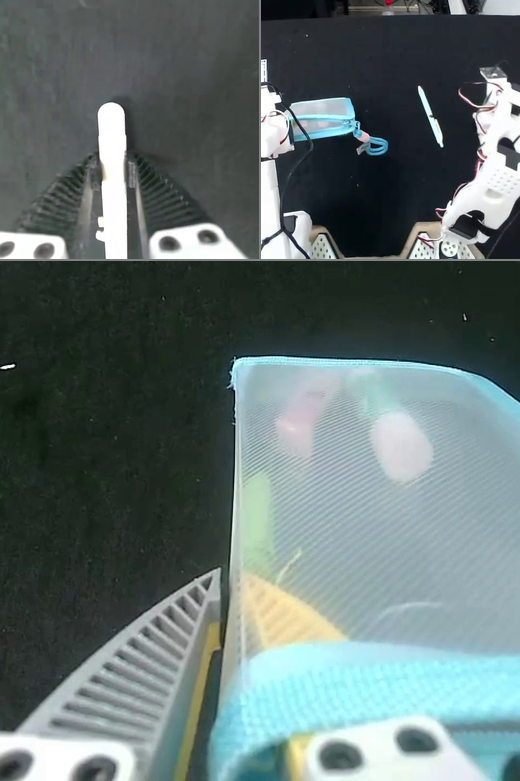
Relative to the camera, the spot at pixel (142, 550) sits at a depth of 25.5cm.
Seen from the camera, the spot at pixel (277, 410) lies at a depth of 25.0cm.
The camera's distance to the spot at pixel (81, 499) comes out to 25.9cm.
The spot at pixel (221, 407) appears at a camera distance of 26.3cm.
The spot at pixel (77, 380) has a depth from the camera of 26.7cm.
The spot at pixel (226, 410) has a depth from the camera of 26.2cm.
The camera's distance to the spot at pixel (118, 377) comes out to 26.6cm.
